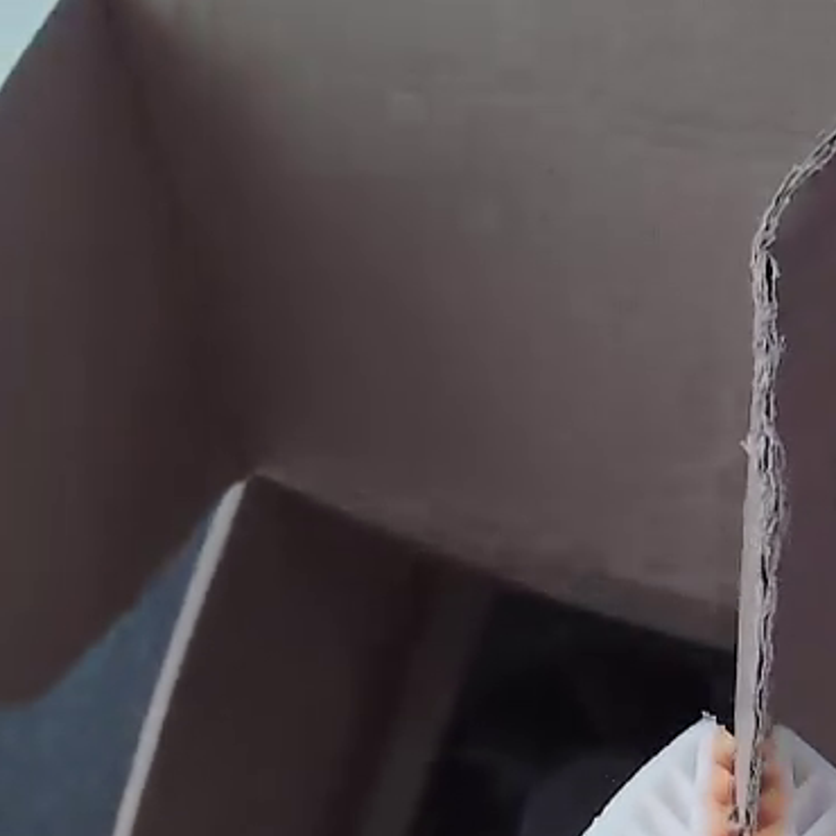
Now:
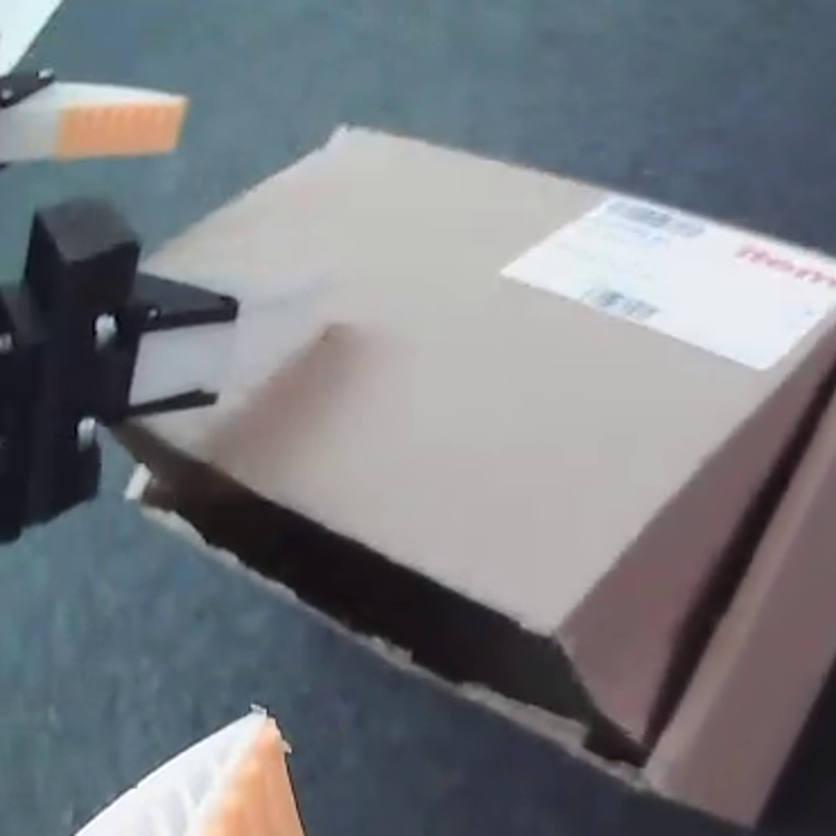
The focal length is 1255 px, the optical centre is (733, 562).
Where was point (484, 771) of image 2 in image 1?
out of view
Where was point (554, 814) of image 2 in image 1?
out of view
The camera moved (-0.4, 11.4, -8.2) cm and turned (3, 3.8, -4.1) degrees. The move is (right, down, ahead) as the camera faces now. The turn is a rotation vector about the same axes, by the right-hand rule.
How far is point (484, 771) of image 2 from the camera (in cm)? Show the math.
In image 1: out of view, so can't triangulate
Depth by eye ≈ 34.7 cm
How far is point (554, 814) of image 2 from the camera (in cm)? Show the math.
In image 1: out of view, so can't triangulate
Depth by eye ≈ 33.9 cm
